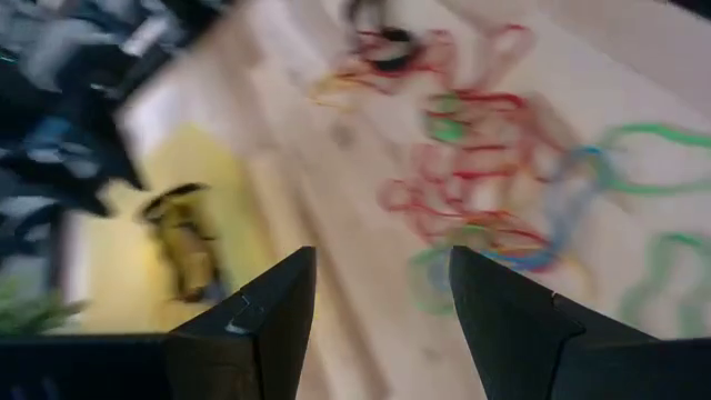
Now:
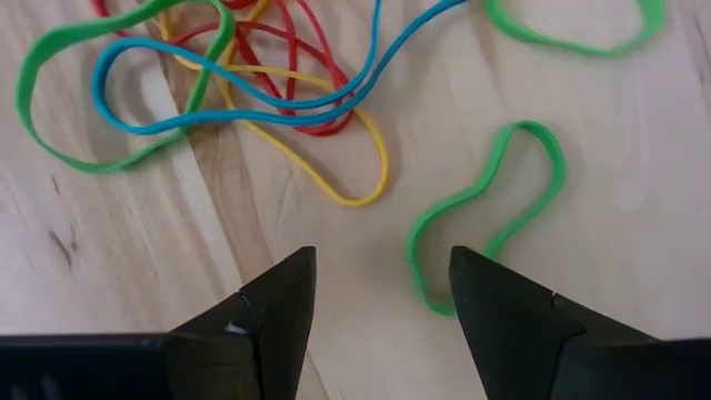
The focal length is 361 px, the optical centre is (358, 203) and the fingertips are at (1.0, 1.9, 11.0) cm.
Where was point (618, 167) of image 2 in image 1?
out of view
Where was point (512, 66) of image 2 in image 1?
[645, 208]
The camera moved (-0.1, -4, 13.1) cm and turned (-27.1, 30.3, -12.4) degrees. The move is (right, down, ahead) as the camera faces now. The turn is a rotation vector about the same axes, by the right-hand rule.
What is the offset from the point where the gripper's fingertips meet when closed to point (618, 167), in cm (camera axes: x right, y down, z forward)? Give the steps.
Same point in image 1: out of view, so can't triangulate
Estimated depth ≈ 12.5 cm
Right of the camera = (x - centre x) * depth / focal length = (618 - 358) * 12.5 / 361 = 9.0 cm
Down from the camera = (y - centre y) * depth / focal length = (167 - 203) * 12.5 / 361 = -1.2 cm
From the fingertips = (right, down, depth) - fingertips = (9.0, -1.2, 12.5) - (1.0, 1.9, 11.0) = (8.0, -3.1, 1.5) cm
Between the fingers? no
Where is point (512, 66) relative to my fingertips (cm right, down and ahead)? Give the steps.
Same point in image 1: (645, 208)
Lens distortion: small
Corrected for the turn = (645, 208) rotated by (27.1, -30.3, 12.4) degrees = (429, 78)
Parallax in x = 429 - 512 = -83 px
Pixels from centre = 429 - 358 = 71 px
Depth = (focal length * move right - pixels from centre * move ahead) / parallax = (361 * (-0.1) - 71 * 13.1) / (-83) = (-36.1 - 930.1) / (-83) = -966.2 / (-83) = 11.6 cm
Right of the camera = (x - centre x) * depth / focal length = (512 - 358) * 11.6 / 361 = 4.9 cm
Down from the camera = (y - centre y) * depth / focal length = (66 - 203) * 11.6 / 361 = -4.4 cm
From the fingertips = (right, down, depth) - fingertips = (4.9, -4.4, 11.6) - (1.0, 1.9, 11.0) = (3.9, -6.3, 0.6) cm
Between the fingers? no
